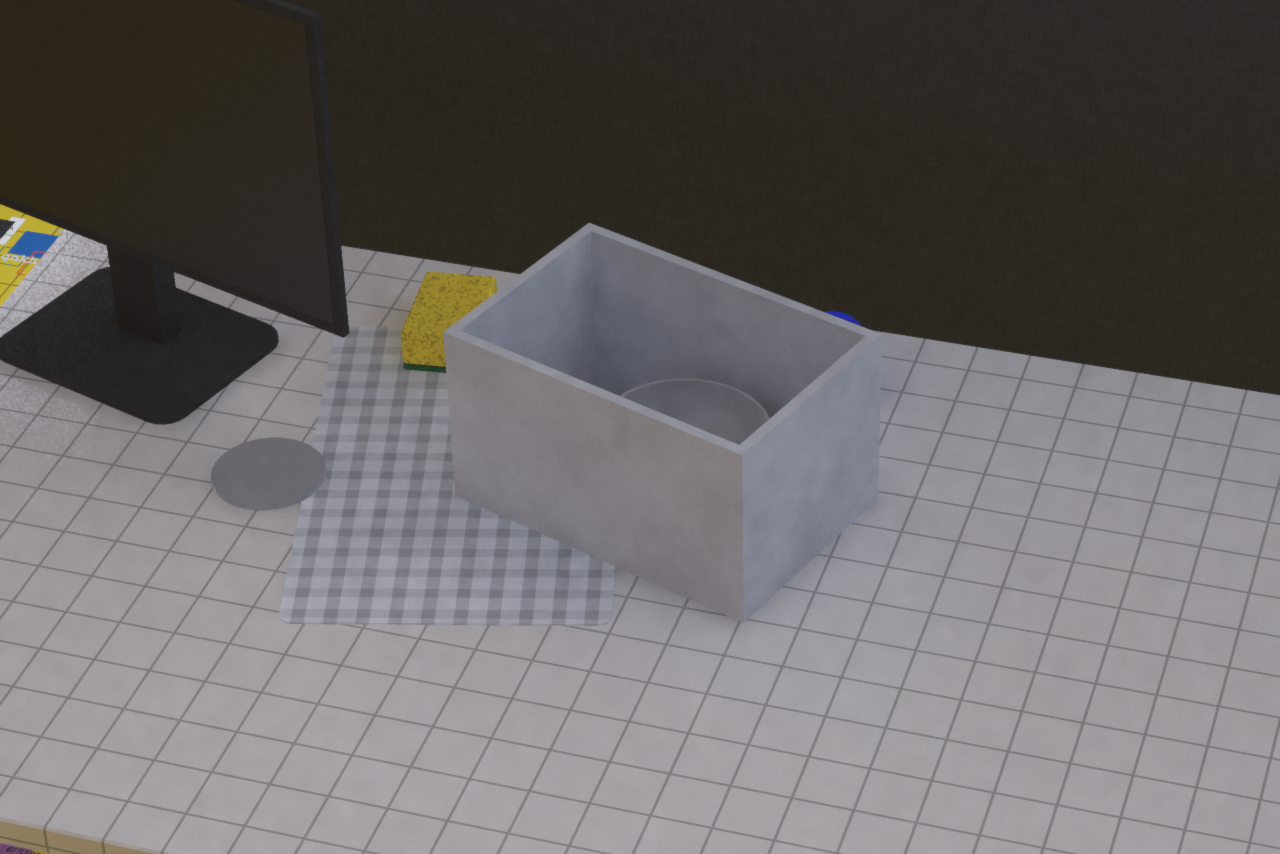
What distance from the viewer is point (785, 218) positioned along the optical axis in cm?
331.9

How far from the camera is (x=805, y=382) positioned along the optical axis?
9.107 ft

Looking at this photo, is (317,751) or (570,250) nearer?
(317,751)

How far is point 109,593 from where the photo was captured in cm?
273.3

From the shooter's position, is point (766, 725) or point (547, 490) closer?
point (766, 725)

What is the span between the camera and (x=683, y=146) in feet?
10.850

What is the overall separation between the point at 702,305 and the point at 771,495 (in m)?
0.232

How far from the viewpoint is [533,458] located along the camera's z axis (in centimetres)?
273.6

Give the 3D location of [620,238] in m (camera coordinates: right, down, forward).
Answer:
(-0.017, -0.161, 2.832)

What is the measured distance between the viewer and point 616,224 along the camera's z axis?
3.389m

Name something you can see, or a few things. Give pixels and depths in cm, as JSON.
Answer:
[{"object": "monitor", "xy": [170, 188], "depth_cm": 286.6}]

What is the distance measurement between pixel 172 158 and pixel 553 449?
0.434 metres

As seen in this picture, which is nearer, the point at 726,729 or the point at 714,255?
the point at 726,729

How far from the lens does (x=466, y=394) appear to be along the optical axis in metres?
2.748

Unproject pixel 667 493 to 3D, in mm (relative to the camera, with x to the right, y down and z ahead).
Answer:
(22, 53, 2656)

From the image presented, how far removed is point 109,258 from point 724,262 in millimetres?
686

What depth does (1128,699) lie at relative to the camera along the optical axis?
259.5cm

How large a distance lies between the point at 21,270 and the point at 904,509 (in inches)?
71.73
